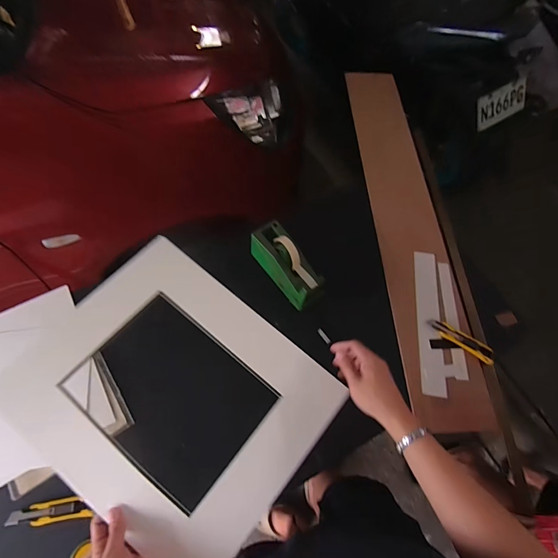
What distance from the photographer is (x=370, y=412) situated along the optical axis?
0.456 metres

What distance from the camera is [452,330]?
0.769 meters

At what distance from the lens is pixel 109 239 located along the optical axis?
1186 mm

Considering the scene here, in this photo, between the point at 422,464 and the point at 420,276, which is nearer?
the point at 422,464

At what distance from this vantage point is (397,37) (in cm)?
161.5

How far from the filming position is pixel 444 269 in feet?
2.800

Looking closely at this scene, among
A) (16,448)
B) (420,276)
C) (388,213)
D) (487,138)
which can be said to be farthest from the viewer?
(487,138)

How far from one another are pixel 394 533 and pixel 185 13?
257.9 centimetres

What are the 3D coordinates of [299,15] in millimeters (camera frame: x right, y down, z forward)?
(129, -1685, 2087)

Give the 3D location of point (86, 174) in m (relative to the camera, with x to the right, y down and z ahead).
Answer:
(-0.630, -0.341, 1.070)

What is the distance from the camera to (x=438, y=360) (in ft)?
2.459

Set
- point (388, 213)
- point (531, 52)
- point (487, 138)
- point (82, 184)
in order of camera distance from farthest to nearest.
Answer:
1. point (487, 138)
2. point (531, 52)
3. point (82, 184)
4. point (388, 213)

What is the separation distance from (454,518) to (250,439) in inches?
10.93

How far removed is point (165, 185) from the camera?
4.030 ft

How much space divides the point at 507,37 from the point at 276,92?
85.7 centimetres

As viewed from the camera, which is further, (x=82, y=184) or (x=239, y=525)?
(x=82, y=184)

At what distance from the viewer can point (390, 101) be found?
1.117 metres

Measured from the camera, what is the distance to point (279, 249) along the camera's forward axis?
29.53 inches

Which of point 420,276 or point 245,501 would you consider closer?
point 245,501

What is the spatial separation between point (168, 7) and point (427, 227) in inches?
83.88

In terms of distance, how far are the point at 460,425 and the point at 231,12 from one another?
7.736 ft

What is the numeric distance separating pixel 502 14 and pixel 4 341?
6.049ft

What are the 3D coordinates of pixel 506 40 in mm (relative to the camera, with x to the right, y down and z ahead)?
(823, -862, 1181)
